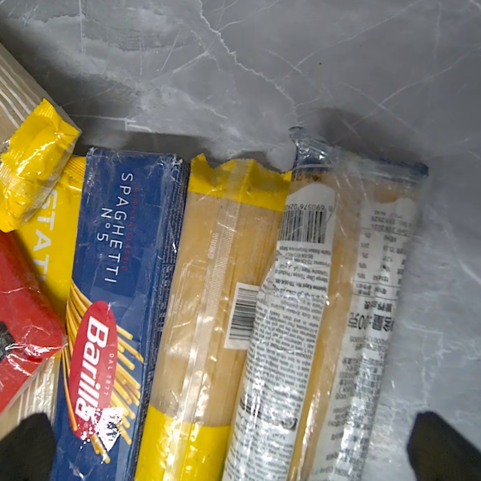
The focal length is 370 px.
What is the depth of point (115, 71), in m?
0.285
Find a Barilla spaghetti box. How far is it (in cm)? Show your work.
Pixel: (135, 185)
Opposite edges: (61, 349), (155, 362)
Size in the image = √((155 − 61)² + (362 − 349)²) = 95 px
Actual size ≈ 6.6 cm
Distance from the camera = focal length × actual size / size in the image = 370 × 6.6 / 95 = 25.7 cm
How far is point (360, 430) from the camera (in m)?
0.206
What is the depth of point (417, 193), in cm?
20.4
